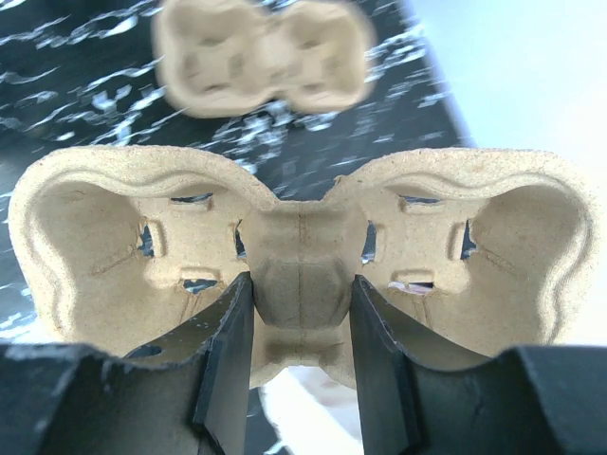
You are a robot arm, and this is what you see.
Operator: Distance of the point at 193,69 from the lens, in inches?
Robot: Approx. 14.4 inches.
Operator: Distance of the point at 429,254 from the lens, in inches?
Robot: Approx. 6.9 inches.
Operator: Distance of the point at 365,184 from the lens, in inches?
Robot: Approx. 4.7 inches.
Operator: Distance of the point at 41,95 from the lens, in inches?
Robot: Approx. 13.3 inches.
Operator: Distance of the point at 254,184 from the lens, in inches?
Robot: Approx. 4.7 inches.
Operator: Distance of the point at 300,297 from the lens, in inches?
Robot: Approx. 5.3 inches.
